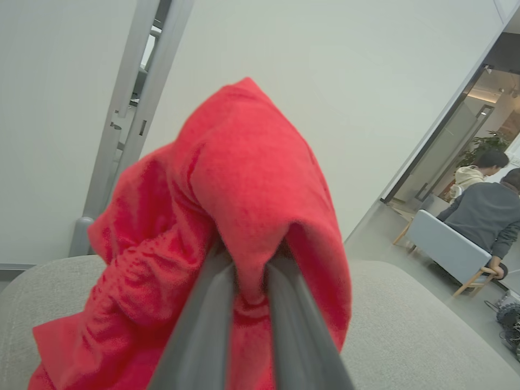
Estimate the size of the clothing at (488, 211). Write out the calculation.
Real span ≈ 50.4 cm
Opposite edges: (469, 239), (506, 186)
Apparent span = sqrt((506 - 469)^2 + (239 - 186)^2) = 65 px
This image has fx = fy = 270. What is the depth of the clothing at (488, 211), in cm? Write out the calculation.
Depth = focal length * real span / apparent span = 270 * 50.4 / 65 = 209.4 cm
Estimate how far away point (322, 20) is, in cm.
60.7
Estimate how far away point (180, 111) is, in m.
0.593
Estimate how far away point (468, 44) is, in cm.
84.6
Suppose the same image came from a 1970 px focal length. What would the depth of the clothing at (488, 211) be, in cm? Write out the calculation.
Depth = focal length * real span / apparent span = 1970 * 50.4 / 65 = 1527.5 cm
